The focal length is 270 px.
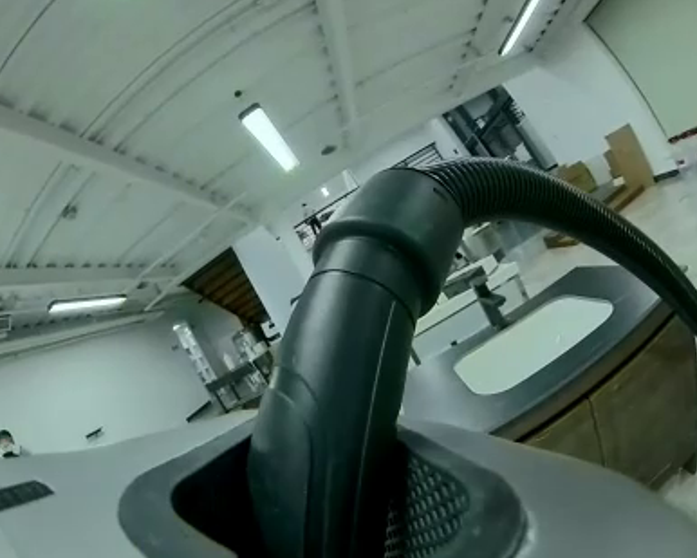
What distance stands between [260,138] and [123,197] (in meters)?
1.45

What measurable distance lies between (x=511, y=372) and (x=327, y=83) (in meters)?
2.81

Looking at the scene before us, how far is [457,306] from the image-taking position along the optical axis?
1329 millimetres

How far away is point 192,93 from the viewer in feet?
5.19

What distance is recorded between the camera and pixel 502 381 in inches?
23.64

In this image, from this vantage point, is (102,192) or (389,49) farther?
(389,49)

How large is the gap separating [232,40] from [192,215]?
227.2cm

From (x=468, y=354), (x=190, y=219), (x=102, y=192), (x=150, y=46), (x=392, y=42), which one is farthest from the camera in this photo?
(x=190, y=219)

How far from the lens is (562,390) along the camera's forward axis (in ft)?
1.53

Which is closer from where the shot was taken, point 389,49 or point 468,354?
point 468,354

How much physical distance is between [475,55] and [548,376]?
4081 millimetres

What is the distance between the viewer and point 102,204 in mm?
1912

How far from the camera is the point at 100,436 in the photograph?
8.510 ft

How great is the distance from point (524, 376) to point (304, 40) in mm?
2458

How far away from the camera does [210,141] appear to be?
218.6 cm

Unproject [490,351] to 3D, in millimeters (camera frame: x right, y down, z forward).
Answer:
(429, 215, 777)

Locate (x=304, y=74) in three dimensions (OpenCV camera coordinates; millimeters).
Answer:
(-353, -1803, 2070)

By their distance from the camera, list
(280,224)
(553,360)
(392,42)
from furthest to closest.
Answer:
(280,224), (392,42), (553,360)

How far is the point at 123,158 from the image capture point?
1.61 m

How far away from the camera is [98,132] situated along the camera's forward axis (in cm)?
130.9

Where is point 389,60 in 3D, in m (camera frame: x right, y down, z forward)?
(0.471, -2.269, 2.425)

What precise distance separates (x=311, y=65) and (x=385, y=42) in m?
0.80

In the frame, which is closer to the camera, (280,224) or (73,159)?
(73,159)
